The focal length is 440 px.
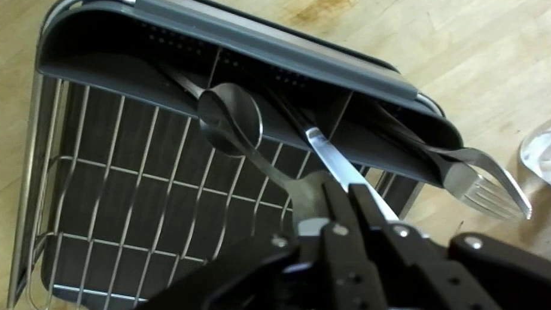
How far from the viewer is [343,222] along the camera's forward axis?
0.133 meters

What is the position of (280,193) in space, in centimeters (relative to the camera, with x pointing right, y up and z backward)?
(0.5, -4.0, -45.5)

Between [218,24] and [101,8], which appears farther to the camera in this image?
[218,24]

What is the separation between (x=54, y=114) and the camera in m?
0.353

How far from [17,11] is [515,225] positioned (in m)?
0.615

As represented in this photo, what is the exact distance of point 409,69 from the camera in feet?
1.523

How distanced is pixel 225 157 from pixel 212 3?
14.4 cm

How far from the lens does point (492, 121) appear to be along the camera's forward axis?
506 mm

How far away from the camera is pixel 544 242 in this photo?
23.55 inches

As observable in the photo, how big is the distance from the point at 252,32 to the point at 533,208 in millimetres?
461

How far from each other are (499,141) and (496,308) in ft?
1.586

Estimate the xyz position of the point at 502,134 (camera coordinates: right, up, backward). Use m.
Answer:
(0.262, 0.023, -0.515)

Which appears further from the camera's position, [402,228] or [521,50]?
[521,50]

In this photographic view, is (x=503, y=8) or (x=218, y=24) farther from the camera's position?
(x=503, y=8)

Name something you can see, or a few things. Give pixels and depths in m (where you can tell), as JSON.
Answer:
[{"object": "fork", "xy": [474, 191], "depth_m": 0.339}, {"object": "spoon", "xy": [308, 198]}, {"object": "caddy", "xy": [107, 73], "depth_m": 0.290}, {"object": "knife", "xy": [343, 166]}]

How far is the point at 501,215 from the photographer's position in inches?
13.22

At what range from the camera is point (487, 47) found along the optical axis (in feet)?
1.521

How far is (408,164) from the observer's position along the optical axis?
0.349 metres
